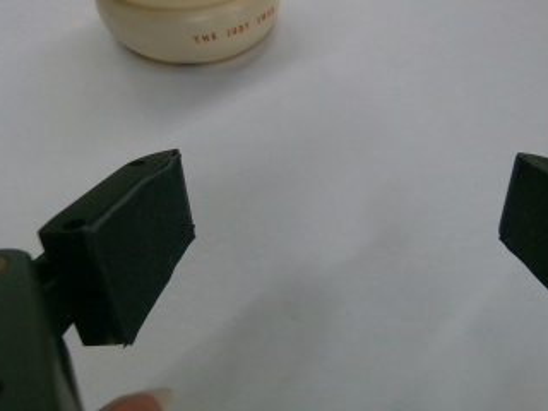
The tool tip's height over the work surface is 0.051 m.
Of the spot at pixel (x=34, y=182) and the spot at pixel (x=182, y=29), the spot at pixel (x=182, y=29) is higher.
